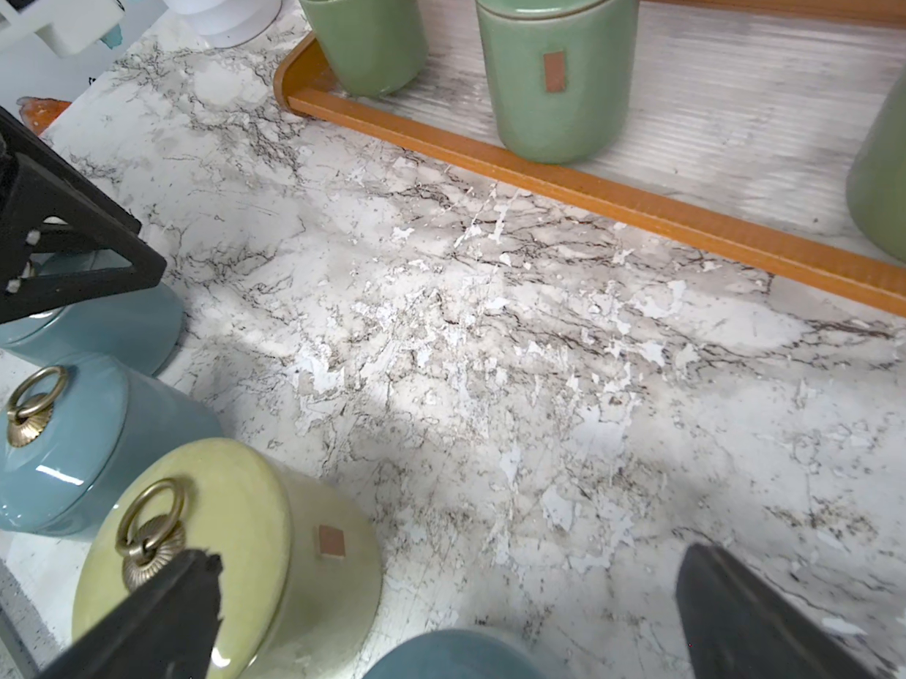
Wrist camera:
Input: The blue canister at (88,423): left or right of the hand?
Output: Left.
Input: What's the z-distance of the blue canister at (88,423) from the camera?
Output: 20.5 cm.
